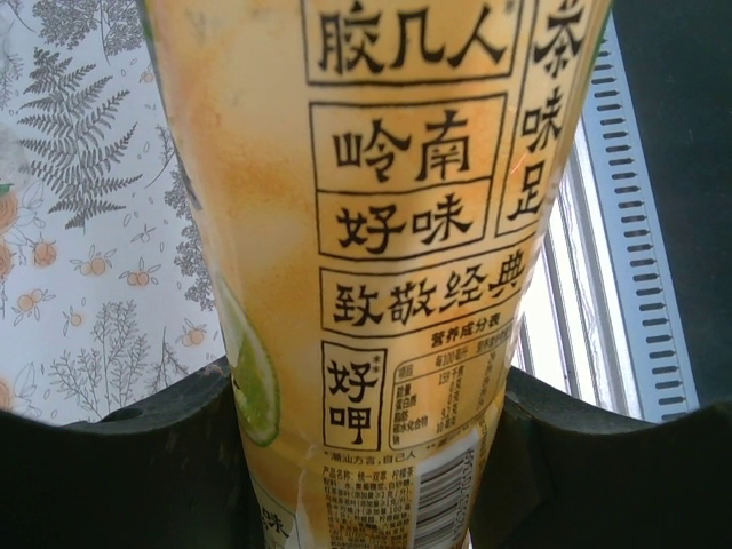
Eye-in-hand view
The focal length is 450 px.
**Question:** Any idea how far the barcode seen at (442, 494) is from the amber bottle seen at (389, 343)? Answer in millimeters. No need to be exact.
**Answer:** 40 mm

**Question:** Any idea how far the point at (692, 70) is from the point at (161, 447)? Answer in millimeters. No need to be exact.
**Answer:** 441 mm

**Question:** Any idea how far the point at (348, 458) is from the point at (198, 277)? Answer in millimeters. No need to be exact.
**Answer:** 288 mm

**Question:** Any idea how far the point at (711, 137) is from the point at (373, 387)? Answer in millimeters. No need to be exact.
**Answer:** 397 mm

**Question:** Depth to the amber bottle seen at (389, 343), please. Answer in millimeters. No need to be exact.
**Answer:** 63 mm

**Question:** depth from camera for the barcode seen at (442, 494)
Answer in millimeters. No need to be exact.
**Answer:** 84 mm

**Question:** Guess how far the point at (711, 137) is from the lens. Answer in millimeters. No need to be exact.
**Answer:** 337 mm

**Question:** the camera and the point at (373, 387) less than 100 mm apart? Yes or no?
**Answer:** Yes

